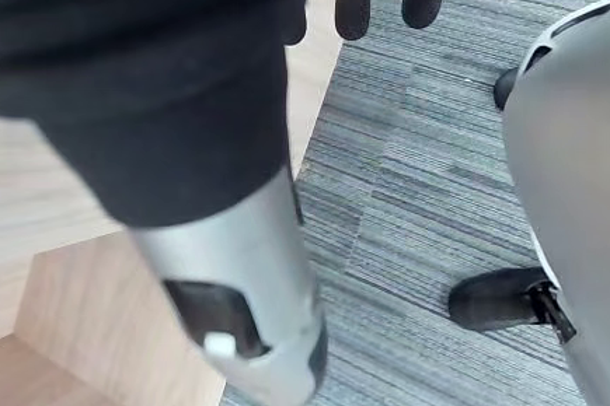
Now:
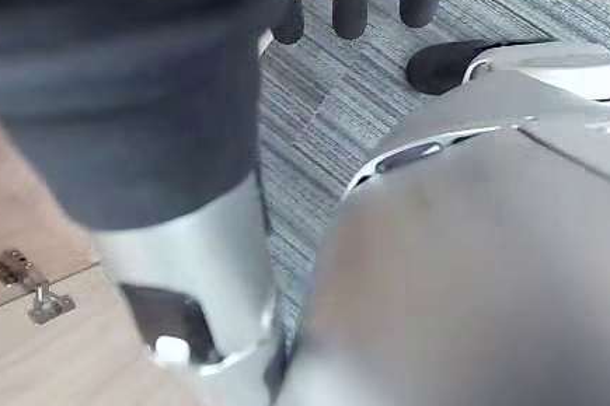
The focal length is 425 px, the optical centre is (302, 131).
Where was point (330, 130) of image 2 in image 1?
[375, 249]
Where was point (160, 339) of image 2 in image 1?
on the gripper
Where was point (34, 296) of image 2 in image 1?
out of view
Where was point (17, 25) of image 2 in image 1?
on the gripper
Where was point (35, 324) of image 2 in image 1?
out of view
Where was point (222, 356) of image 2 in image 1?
on the gripper
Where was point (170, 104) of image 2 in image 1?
on the gripper
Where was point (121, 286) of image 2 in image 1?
on the gripper
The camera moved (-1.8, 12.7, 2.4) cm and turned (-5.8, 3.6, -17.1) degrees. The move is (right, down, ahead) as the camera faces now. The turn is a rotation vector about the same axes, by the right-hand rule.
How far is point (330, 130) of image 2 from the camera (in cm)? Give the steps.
Match in image 1: (375, 249)
Lens distortion: small
Corrected for the turn = (375, 249) rotated by (5.8, -3.6, 17.1) degrees = (316, 216)
Disparity in y = 216 - 130 = 86 px
Pixels from centre = 216 - 131 = 85 px
Depth = (focal length · move down - pixels from centre · move ahead) / disparity = (425 · 12.7 - 85 · 2.4) / 86 = (5397.5 - 204) / 86 = 5193.5 / 86 = 60.4 cm
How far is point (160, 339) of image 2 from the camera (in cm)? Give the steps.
Match in image 1: it moves with the camera, so can't triangulate
Depth ≈ 7.0 cm
